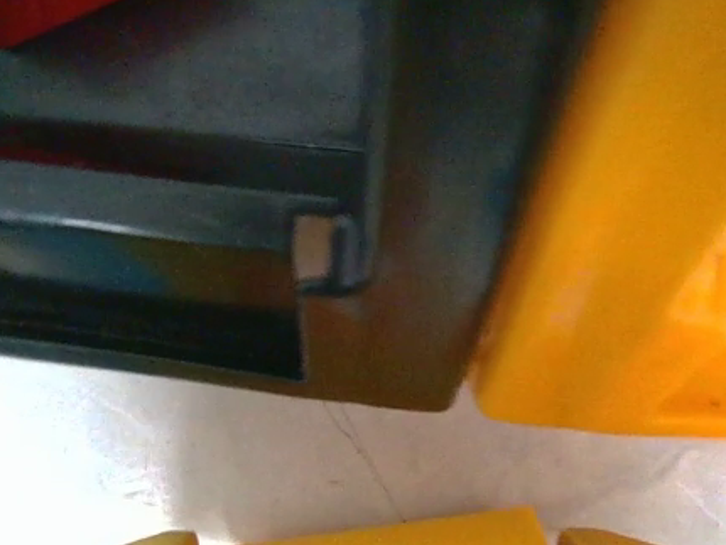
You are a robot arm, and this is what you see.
### does the camera sit more than 5 cm from point <7, 544>
Write 1 for yes and 0 for no.
1

### From this vantage point, how far off is point <441, 193>, in centimeters?
4.0 cm, roughly.

### What's farther from the viewpoint: point <78, 203> or point <311, 76>?
Point <311, 76> is further away.

### Estimate the distance between the camera and point <265, 410>. (Unit: centimeters)
Somewhere near 10.1 cm.

### Give me the depth of point <58, 469>. (Unit: centimeters)
Estimated at 10.5 cm.

